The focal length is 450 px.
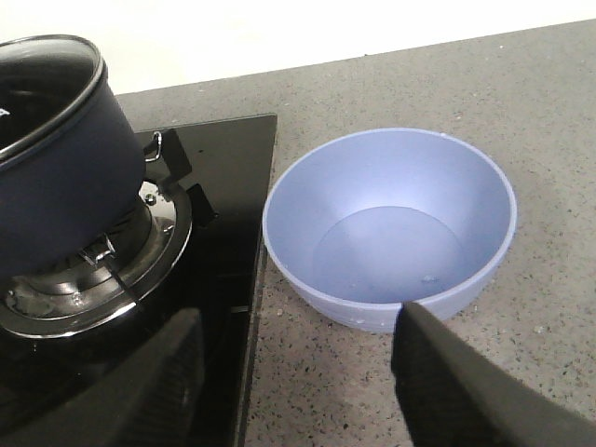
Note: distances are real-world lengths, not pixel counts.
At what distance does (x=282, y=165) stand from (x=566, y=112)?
0.858 feet

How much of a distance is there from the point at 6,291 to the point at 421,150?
0.341 m

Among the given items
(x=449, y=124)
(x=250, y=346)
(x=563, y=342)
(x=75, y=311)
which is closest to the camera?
(x=563, y=342)

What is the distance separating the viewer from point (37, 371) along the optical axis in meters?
0.321

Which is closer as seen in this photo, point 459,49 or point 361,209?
point 361,209

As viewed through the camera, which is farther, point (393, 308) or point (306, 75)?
point (306, 75)

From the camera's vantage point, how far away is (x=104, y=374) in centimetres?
31.0

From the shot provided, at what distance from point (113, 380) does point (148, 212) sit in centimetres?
32.8

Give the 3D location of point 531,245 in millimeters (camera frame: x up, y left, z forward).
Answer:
(-22, -161, 323)

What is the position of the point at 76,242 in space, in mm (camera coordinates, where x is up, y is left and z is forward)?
(-19, 146, 298)

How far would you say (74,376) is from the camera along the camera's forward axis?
0.312m

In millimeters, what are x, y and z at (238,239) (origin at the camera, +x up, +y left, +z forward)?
(-21, 52, 374)

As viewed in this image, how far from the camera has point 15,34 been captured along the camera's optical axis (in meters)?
0.538

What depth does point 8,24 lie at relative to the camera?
1.733 ft

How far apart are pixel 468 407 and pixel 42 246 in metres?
0.284

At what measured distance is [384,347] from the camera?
29.0 centimetres

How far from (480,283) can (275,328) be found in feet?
0.466

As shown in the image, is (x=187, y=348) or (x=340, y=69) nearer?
(x=187, y=348)

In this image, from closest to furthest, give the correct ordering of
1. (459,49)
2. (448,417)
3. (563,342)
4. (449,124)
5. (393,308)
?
1. (448,417)
2. (393,308)
3. (563,342)
4. (449,124)
5. (459,49)

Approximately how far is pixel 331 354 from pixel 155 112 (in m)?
0.384

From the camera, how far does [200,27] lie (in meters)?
0.536

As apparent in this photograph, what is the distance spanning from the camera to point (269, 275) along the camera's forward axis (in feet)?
1.144

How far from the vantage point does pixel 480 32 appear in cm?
54.7
